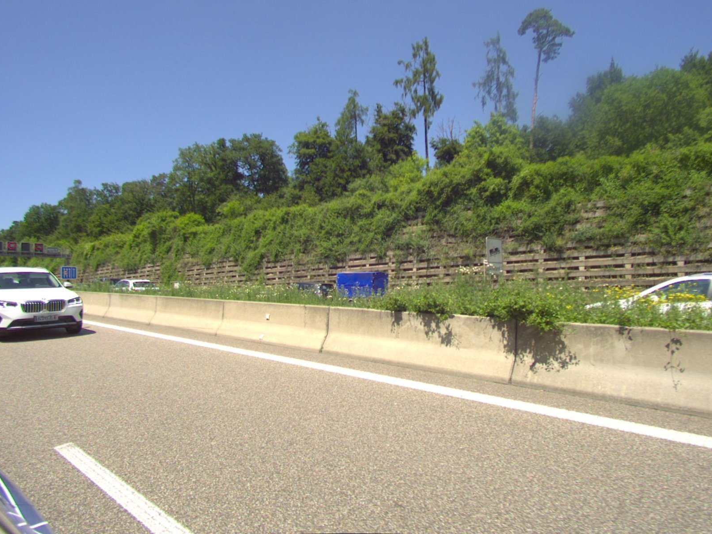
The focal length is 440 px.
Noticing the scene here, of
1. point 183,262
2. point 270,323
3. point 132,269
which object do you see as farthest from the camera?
point 132,269

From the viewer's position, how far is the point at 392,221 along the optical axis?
36444mm

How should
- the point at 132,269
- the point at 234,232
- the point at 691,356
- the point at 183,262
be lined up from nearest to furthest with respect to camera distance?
the point at 691,356
the point at 234,232
the point at 183,262
the point at 132,269

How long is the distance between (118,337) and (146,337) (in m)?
0.63

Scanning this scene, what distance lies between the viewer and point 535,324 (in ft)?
18.6

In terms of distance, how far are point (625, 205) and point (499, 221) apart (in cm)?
765

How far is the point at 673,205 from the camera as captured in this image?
79.0 ft

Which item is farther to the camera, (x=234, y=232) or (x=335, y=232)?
(x=234, y=232)

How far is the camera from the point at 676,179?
24.3 metres

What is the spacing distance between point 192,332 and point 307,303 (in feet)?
11.1

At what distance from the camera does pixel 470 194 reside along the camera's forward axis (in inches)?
1280

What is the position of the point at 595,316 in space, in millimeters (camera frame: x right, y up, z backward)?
(2945, -588, -5465)

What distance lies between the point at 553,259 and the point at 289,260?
25409mm

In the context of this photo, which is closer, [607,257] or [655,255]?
[655,255]

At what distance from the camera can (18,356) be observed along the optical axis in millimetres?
8203

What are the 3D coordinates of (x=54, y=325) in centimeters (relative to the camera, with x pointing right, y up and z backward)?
(-813, -155, -1196)

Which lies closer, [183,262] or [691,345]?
[691,345]

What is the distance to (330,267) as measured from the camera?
133 ft

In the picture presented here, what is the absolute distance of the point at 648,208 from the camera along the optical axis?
24889 millimetres

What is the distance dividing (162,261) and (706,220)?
199ft

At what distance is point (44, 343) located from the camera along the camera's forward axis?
32.1 ft

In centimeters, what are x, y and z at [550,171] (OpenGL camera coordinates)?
(1249, 598, -2859)

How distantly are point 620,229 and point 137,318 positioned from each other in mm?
24998
